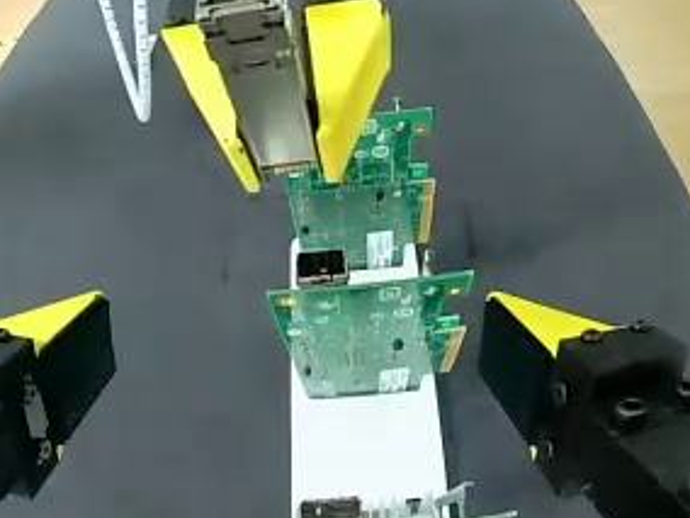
i need the depth for the module near (256, 93)
I need it in cm. Roughly is fine. Don't use digits.
=> nine centimetres
How far is the point at (195, 511) beyond the point at (251, 144) as seen from the camera (cm)? Roughly is fine. Don't use digits.
=> fifteen centimetres
Distance from the module near (256, 93) to the point at (484, 137) (cm)? Roughly is fine. Don't use digits.
=> thirty-two centimetres
